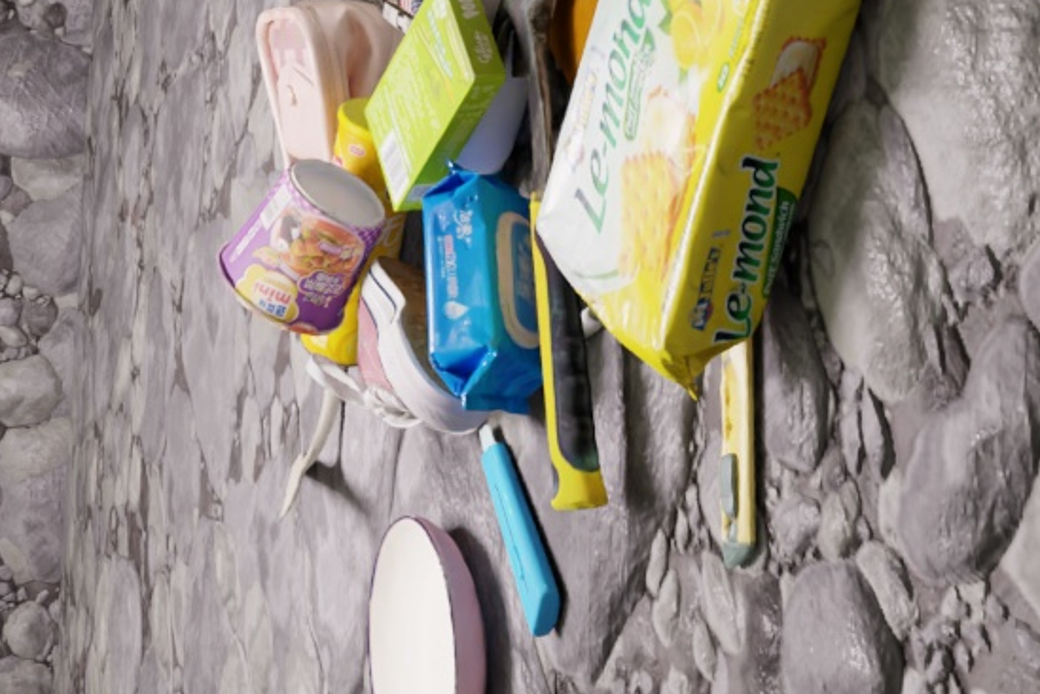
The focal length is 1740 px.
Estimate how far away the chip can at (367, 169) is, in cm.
139.9
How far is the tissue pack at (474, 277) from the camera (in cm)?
109.8
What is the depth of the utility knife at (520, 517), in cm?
114.0
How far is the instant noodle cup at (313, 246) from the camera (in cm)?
131.8
